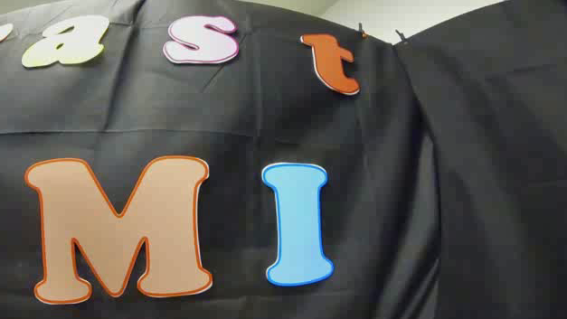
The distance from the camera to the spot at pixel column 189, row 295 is 47 cm.
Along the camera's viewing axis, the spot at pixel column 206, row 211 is 55 cm out.
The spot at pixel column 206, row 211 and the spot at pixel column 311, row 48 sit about 63 cm from each other.
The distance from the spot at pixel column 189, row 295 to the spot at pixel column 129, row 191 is 27 cm.
